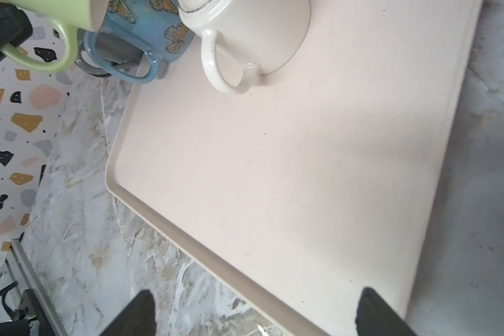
between the beige tray seen at column 285, row 179 and the handle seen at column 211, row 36, the one closer to the fingertips is the beige tray.
Side of the white mug the gripper is on (as seen in the image): right
Sliding the beige tray seen at column 285, row 179 over to the white mug would move it in the image in this vertical direction: up.
